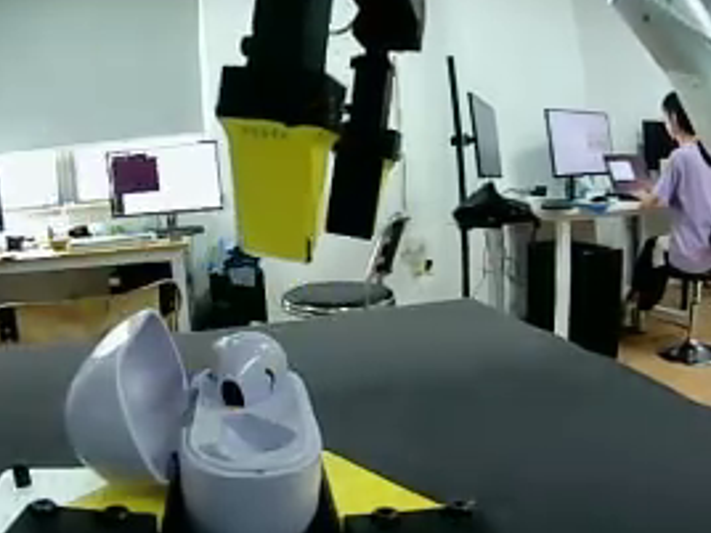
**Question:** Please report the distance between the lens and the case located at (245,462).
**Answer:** 0.08 m.

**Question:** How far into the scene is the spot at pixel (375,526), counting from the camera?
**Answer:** 0.08 m.

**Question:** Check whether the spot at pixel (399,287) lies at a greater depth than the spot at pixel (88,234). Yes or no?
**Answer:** Yes.

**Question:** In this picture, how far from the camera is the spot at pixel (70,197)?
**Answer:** 2.56 m.

